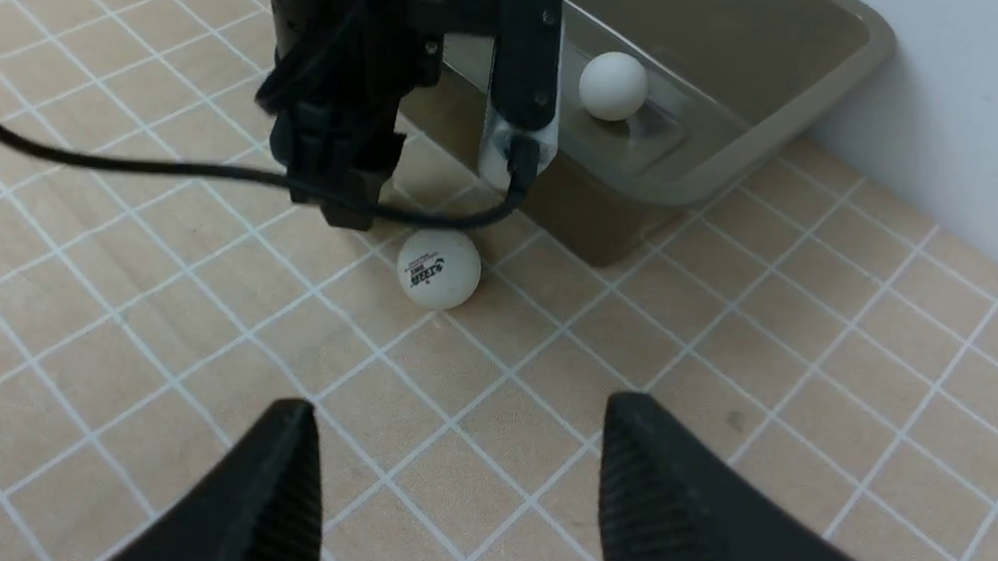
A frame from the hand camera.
Input: How wide should I open the fingers to get around the ball at [439, 262]?
Output: 39mm
Input: What is the depth value of the ball at [439, 262]?
Output: 421mm
